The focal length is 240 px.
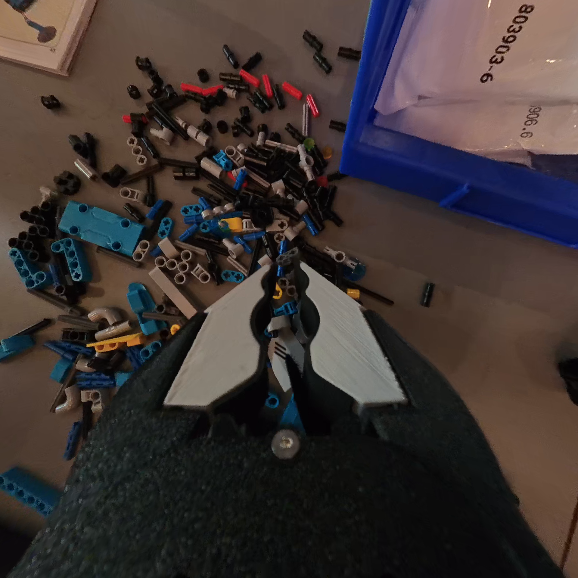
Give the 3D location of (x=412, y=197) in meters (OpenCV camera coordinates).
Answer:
(0.086, -0.064, 0.168)

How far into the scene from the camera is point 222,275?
16.4 cm

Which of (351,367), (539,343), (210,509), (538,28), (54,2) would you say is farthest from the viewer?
(54,2)

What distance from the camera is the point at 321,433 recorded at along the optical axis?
5.93 inches

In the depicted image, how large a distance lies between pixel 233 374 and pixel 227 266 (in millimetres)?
109

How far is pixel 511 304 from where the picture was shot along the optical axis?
0.527 ft

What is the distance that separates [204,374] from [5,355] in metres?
0.187

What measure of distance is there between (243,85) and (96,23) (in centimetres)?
12.8

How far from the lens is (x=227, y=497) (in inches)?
1.73

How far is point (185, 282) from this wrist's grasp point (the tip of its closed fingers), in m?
0.071

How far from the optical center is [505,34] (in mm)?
102

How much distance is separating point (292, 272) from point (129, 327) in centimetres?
11.5

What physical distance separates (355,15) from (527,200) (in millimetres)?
183

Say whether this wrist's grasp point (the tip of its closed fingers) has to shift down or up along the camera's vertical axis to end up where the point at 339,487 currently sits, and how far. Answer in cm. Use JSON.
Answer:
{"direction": "down", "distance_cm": 5.2}

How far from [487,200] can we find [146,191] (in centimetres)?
21.2

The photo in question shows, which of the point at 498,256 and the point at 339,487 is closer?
the point at 339,487

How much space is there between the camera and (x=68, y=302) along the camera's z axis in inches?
6.56

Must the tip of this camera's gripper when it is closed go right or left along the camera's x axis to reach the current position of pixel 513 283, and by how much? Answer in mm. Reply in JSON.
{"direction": "right", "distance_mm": 150}

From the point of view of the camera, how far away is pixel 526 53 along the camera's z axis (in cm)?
9.9

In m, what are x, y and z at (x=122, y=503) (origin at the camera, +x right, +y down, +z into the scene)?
(-0.030, 0.038, 0.043)

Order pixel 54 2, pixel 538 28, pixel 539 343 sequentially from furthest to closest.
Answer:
1. pixel 54 2
2. pixel 539 343
3. pixel 538 28

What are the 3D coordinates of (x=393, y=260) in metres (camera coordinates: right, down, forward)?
(0.071, -0.020, 0.166)

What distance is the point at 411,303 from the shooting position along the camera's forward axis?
0.535ft

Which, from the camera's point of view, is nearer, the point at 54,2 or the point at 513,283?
the point at 513,283

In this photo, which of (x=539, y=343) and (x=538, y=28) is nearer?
(x=538, y=28)

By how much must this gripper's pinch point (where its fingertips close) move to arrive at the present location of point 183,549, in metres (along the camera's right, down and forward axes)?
(-0.016, 0.057, -0.114)

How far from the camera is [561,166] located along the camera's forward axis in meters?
0.135
